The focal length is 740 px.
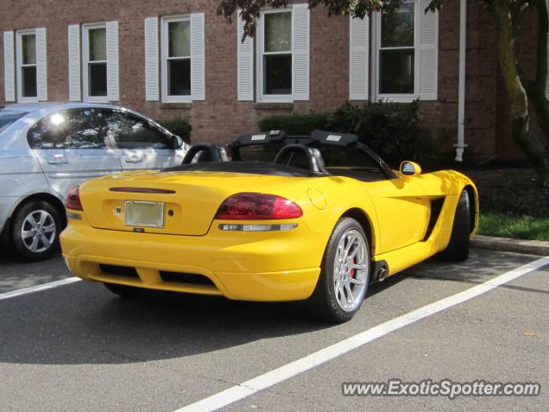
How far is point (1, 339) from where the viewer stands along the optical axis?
491 centimetres

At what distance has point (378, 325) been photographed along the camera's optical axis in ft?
16.8

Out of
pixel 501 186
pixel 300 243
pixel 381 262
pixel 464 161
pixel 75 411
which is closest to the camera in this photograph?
pixel 75 411

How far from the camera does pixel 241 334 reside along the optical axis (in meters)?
4.95

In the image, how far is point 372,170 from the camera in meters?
6.52

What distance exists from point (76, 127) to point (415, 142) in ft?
22.7

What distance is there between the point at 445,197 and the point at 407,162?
1.94ft

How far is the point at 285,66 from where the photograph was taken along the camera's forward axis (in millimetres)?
15773

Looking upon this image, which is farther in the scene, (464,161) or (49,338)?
(464,161)

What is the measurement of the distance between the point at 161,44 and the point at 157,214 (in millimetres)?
12989

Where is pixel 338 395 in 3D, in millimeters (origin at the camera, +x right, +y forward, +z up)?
(336, 3869, -986)

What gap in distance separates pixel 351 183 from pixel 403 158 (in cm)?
789

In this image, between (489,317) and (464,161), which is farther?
(464,161)

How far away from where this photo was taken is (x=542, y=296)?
5.93m

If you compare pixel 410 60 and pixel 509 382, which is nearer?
pixel 509 382

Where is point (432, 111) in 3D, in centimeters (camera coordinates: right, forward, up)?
(301, 1407, 179)

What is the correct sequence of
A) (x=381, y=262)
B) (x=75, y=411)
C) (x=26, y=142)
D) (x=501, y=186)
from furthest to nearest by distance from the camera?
(x=501, y=186) > (x=26, y=142) > (x=381, y=262) > (x=75, y=411)

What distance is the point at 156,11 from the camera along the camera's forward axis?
16.9m

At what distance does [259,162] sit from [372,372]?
2075mm

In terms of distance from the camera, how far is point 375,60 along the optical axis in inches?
576

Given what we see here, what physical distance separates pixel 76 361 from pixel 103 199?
3.75 ft

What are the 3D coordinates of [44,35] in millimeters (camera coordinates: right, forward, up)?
(-5817, 18750, 4300)

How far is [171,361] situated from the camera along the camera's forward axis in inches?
174
